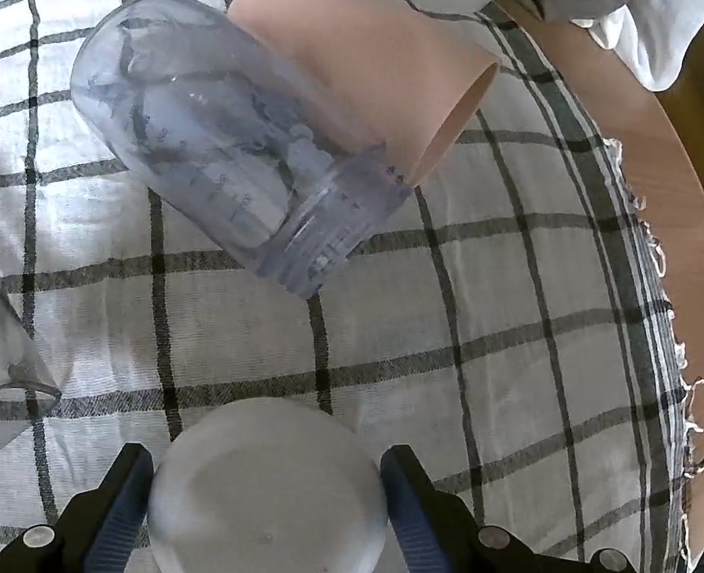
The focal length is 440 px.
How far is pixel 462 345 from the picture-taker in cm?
18.2

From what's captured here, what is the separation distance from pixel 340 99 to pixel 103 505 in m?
0.14

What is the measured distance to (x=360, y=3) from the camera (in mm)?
147

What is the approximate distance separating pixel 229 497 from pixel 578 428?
0.18 metres

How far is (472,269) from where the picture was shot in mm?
195

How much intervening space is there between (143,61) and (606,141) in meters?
0.28

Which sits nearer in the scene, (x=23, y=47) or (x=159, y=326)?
(x=159, y=326)

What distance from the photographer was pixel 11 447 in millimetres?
119

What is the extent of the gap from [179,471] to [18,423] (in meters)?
0.10

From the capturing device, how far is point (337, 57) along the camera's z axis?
0.473ft

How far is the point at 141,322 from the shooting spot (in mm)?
149

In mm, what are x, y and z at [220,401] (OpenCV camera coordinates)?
(-47, 41, 149)

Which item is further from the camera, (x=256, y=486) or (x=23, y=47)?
(x=23, y=47)

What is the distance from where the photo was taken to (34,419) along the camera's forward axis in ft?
0.41

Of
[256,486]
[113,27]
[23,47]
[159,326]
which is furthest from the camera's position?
[23,47]

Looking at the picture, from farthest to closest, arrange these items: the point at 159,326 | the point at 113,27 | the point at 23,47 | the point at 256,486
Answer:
1. the point at 23,47
2. the point at 159,326
3. the point at 113,27
4. the point at 256,486

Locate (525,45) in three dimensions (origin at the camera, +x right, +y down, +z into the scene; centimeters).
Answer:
(13.4, -17.7, 26.7)

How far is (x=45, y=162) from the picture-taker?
6.15 inches

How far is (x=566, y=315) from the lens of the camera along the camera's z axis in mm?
204

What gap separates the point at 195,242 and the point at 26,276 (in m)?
0.07

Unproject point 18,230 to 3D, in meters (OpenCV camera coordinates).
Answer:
(-0.138, -0.029, 0.144)

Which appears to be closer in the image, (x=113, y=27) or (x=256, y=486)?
(x=256, y=486)
